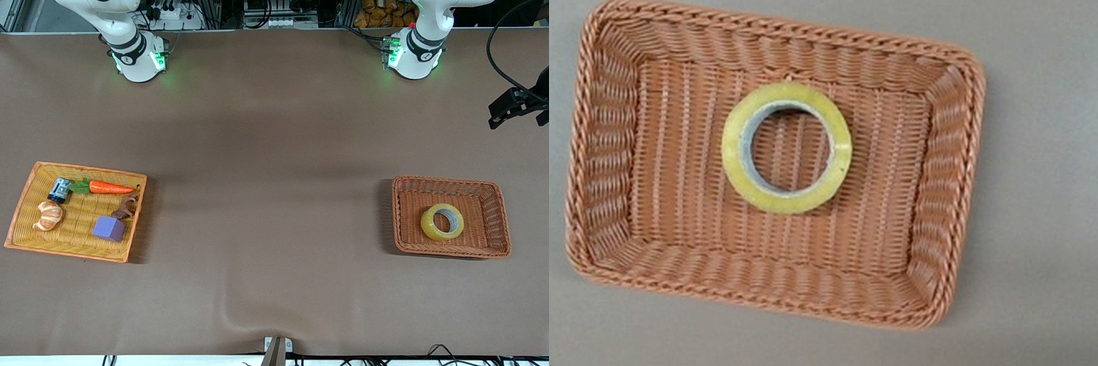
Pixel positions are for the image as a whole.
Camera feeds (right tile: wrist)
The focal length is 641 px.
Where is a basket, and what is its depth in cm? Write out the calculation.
Pixel: (605, 158)
Endpoints: (571, 135), (972, 192)
Size in pixels = sqrt((972 - 571)^2 + (192 - 135)^2) = 405 px
Real size: about 34.6 cm
Depth = focal length * real size / size in pixels = 641 * 34.6 / 405 = 54.8 cm
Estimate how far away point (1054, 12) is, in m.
0.583
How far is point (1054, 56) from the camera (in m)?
0.588
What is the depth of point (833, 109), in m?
0.549
